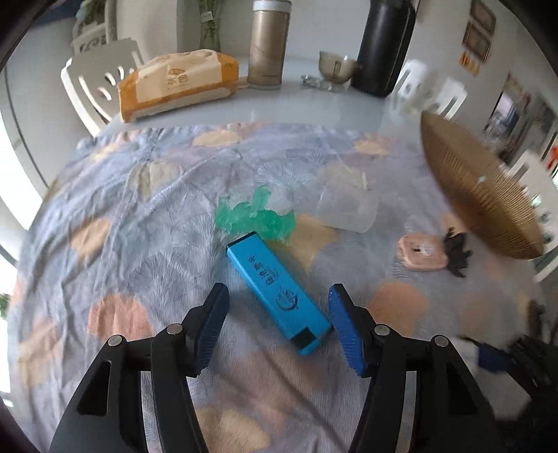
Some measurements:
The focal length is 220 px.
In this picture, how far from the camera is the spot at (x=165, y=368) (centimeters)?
5.3 cm
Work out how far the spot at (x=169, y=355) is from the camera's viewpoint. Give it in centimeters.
5.9 cm
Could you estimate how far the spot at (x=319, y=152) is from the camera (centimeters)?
21.9 cm
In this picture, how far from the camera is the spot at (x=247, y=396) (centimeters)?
9.0 cm
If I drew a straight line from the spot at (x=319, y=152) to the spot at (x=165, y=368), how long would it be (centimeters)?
22.8 cm
